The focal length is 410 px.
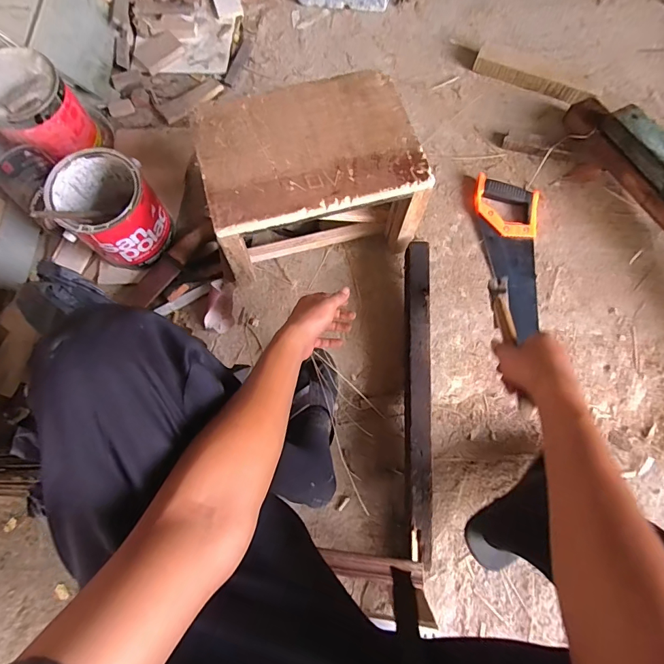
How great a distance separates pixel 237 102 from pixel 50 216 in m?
0.336

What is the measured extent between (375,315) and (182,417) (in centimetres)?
47.8

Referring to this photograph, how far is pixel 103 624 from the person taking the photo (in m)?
0.223

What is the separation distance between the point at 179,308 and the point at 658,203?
92.6cm

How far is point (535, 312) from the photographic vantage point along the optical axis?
76.2cm

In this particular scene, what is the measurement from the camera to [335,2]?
0.946 meters

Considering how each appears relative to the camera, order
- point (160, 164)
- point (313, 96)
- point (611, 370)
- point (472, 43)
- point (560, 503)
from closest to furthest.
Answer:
point (560, 503) → point (313, 96) → point (611, 370) → point (160, 164) → point (472, 43)

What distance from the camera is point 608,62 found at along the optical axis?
0.911 m

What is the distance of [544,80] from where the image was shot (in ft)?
2.861

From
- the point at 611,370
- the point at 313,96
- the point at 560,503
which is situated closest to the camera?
the point at 560,503

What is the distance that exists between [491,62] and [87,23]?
2.868ft

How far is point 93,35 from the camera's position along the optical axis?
2.877ft

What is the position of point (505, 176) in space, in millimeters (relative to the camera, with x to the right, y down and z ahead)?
(357, -320, 836)

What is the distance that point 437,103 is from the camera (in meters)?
0.883

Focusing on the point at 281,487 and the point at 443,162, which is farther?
the point at 443,162

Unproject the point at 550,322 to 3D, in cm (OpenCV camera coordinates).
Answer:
(40.7, -1.7, 75.5)

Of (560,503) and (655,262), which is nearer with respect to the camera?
(560,503)

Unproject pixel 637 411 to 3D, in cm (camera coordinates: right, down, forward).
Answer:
(55.7, 14.5, 74.0)

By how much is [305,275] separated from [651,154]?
0.656 m

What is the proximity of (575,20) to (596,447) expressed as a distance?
1.083m

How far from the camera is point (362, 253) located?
796 mm

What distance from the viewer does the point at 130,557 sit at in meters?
0.264

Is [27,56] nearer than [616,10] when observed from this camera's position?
Yes
